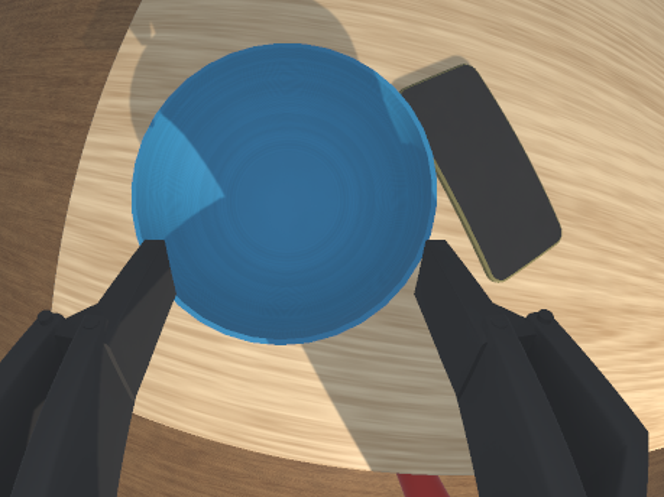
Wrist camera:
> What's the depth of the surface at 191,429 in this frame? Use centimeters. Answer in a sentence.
The distance from the camera to the surface at 191,429 is 23.3 cm.
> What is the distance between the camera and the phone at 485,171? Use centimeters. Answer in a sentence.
Measured from the camera, the phone at 485,171 is 23.8 cm away.
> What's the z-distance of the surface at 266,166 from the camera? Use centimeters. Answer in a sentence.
The distance between the lens and the surface at 266,166 is 23.6 cm.
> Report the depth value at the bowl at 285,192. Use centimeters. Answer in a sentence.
Along the camera's viewing axis, the bowl at 285,192 is 23.6 cm out.
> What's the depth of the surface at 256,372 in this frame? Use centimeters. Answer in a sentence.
The surface at 256,372 lies at roughly 23.7 cm from the camera.
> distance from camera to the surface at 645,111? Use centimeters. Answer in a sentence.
The surface at 645,111 has a depth from the camera of 25.7 cm.
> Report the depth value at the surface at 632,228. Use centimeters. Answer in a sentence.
The camera sees the surface at 632,228 at a depth of 25.2 cm.
